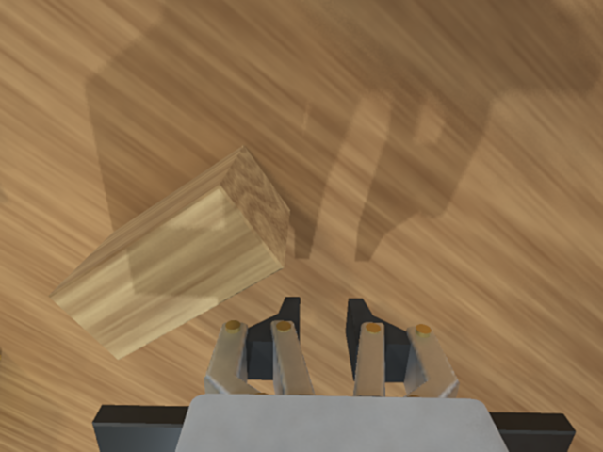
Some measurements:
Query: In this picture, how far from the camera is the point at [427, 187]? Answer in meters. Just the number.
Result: 0.138
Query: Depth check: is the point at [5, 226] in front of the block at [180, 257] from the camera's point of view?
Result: no
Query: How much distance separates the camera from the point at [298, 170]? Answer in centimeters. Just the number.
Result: 13.6
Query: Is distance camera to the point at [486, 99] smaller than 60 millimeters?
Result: no
